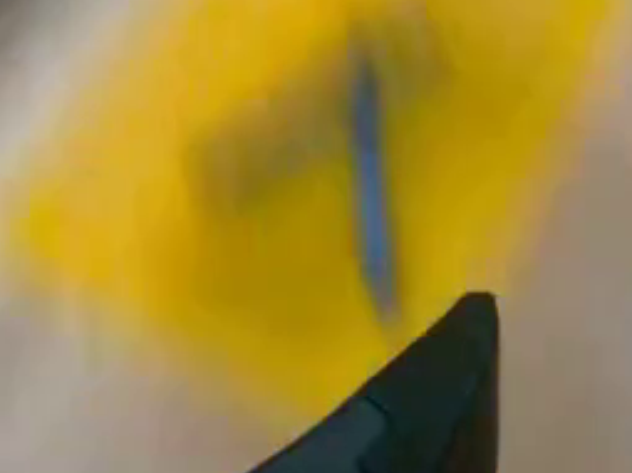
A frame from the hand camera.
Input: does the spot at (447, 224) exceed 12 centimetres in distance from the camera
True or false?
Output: True.
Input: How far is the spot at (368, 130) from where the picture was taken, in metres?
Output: 0.27
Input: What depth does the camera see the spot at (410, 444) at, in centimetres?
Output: 7
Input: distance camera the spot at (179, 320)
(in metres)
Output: 0.25
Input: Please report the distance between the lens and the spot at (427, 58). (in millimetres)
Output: 274
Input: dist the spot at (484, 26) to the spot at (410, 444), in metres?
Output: 0.22
